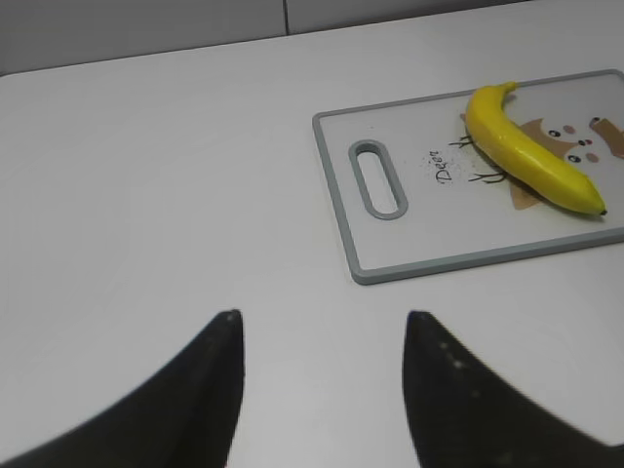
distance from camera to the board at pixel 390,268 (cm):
39.7
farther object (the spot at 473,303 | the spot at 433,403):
spot at 473,303
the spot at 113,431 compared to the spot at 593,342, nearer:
spot at 113,431
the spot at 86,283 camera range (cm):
41.1
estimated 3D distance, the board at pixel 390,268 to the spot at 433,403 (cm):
30.5
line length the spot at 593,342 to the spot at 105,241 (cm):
41.2
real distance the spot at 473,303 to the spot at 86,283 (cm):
32.3
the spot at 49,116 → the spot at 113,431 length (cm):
59.5
